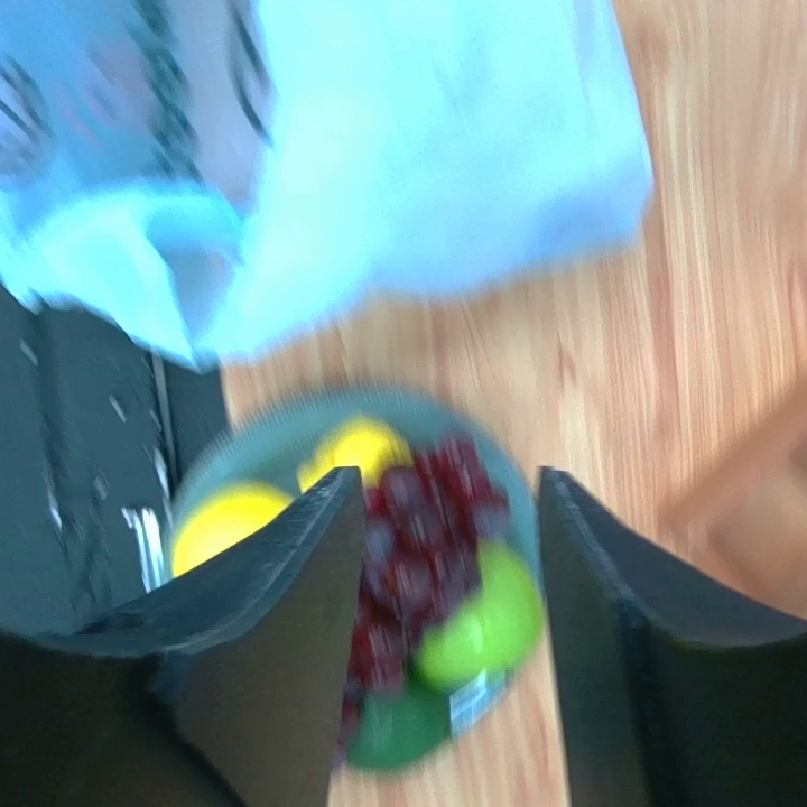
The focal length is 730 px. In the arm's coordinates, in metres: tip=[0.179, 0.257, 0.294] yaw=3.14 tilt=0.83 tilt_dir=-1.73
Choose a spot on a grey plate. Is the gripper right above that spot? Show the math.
Grey plate: pixel (262, 452)
Spot straight below the gripper: (376, 401)
Error right in the image: about -0.063 m
Error up in the image: about -0.027 m
Image right, in the arm's axes = (cos(yaw), sin(yaw)) = (cos(3.14), sin(3.14)) = (-1.000, 0.002)
Image up, in the arm's axes = (-sin(yaw), cos(yaw)) = (-0.002, -1.000)
Move = error right * image right + error up * image up = -0.063 * (-1.000, 0.002) + (-0.027) * (-0.002, -1.000) = (0.063, 0.027) m
New position = tip + move = (0.179, 0.257) + (0.063, 0.027) = (0.242, 0.284) m
Distance to move = sqrt(0.063^2 + 0.027^2) = 0.069 m
Lined up (within 0.02 m)? 0.069 >= 0.02, so no
